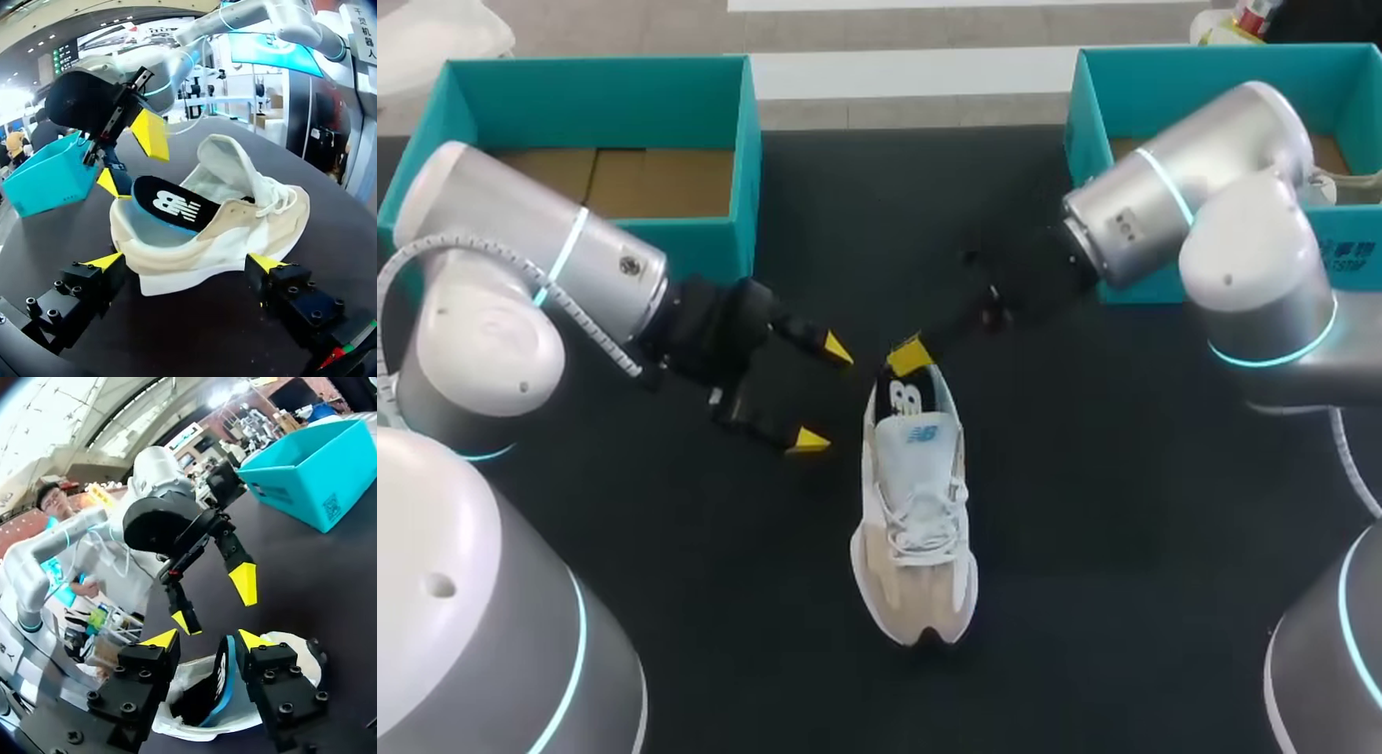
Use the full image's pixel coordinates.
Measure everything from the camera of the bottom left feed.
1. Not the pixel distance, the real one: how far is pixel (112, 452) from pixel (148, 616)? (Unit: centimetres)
They're about 698.3 cm apart.
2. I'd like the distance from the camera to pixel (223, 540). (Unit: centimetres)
Maybe 16.9 cm.
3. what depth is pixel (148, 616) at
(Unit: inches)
Around 25.7 in.
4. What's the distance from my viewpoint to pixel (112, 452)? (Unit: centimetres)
Its depth is about 492.1 cm.
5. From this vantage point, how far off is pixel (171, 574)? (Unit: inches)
That's 9.3 in.
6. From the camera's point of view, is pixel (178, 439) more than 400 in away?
no
